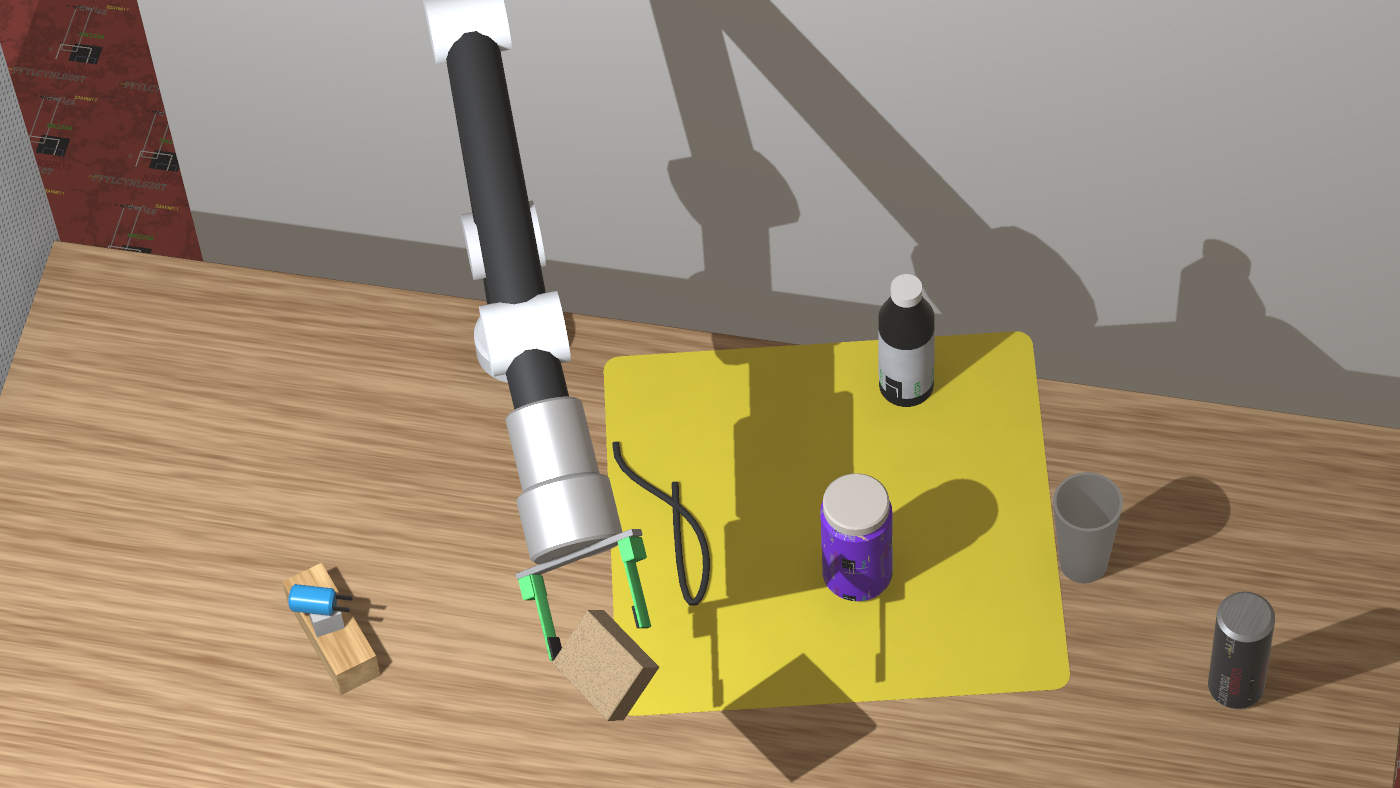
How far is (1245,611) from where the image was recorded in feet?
11.948

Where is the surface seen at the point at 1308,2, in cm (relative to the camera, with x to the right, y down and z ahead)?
(60.1, -38.7, 394.9)

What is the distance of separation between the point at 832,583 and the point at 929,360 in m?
0.249

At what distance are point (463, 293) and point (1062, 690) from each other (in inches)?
46.62

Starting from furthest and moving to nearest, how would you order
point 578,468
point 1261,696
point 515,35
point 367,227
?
point 367,227 → point 515,35 → point 1261,696 → point 578,468

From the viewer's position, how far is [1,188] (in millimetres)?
3907

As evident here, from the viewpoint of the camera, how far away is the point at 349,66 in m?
4.355

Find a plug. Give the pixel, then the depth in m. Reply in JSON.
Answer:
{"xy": [315, 600], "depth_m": 3.743}

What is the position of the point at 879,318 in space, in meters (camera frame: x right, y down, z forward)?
(0.173, -0.073, 3.854)

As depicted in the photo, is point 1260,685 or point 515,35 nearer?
point 1260,685

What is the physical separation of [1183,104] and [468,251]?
796 mm

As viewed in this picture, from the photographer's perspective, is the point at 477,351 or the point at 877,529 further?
the point at 477,351

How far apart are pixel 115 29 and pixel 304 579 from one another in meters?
1.609

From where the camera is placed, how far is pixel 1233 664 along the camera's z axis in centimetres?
366.7

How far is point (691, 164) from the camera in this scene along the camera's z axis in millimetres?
4381

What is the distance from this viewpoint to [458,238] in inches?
180.80

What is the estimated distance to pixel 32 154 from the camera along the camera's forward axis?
156.97 inches

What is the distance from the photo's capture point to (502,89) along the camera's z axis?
3619mm
